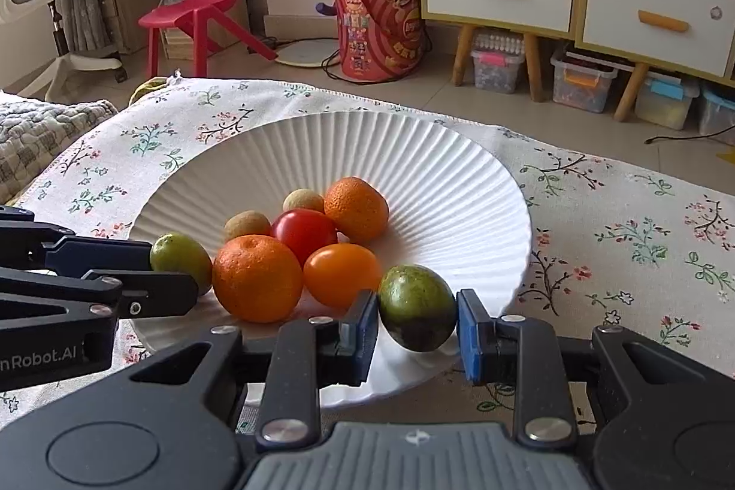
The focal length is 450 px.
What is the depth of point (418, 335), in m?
0.13
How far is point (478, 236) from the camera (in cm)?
21.8
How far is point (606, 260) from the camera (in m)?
0.24
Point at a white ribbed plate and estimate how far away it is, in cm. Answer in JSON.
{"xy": [457, 206], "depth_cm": 24.2}
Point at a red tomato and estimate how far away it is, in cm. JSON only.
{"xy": [304, 231], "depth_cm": 21.5}
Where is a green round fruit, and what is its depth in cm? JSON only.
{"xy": [417, 304], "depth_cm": 13.2}
